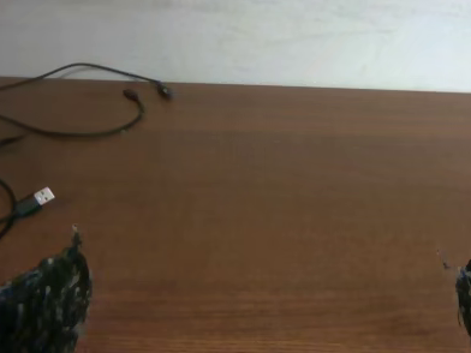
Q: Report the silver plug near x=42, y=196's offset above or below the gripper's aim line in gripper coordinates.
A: 12.8 cm down.
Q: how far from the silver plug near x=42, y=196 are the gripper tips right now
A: 33.2 cm.
